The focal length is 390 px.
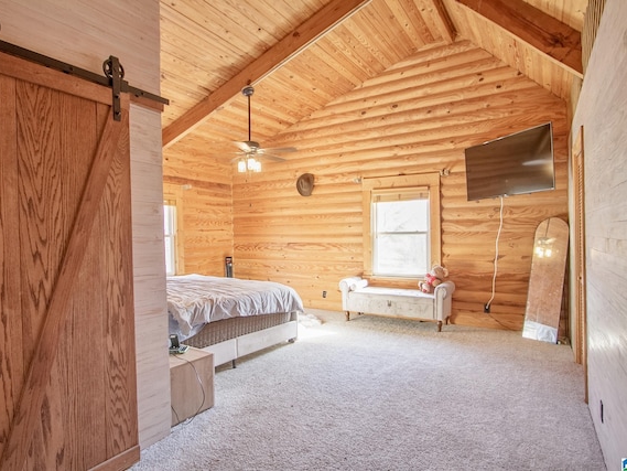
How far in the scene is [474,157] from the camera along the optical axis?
16.3 ft

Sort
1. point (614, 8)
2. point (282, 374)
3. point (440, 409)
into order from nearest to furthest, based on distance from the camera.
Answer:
1. point (614, 8)
2. point (440, 409)
3. point (282, 374)

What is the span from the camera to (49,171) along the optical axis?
1.80m

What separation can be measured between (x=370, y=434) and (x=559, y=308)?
10.3 ft

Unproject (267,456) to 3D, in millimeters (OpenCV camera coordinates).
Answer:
(-271, 1281, 2235)

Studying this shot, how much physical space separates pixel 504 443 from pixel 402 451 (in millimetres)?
633

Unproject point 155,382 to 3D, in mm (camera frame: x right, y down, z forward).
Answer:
(-985, 914, 2377)

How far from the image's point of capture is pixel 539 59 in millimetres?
4046

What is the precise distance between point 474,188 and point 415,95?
1.61 meters

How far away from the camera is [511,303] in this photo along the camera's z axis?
497 centimetres

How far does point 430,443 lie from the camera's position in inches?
93.1

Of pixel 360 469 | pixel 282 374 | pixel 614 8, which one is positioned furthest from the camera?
pixel 282 374

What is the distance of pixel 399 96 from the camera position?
5.66 metres

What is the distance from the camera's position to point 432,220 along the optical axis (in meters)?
5.49

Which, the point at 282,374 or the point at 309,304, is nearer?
the point at 282,374

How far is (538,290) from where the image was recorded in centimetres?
464

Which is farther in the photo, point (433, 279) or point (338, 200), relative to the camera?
point (338, 200)

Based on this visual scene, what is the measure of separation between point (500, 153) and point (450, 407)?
10.3 feet

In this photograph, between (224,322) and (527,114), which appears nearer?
(224,322)

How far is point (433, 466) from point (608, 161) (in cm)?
184

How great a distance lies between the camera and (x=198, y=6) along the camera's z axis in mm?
3684

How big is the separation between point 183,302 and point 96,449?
4.82 feet

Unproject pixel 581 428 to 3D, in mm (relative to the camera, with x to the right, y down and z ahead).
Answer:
(1720, 1241, 2537)
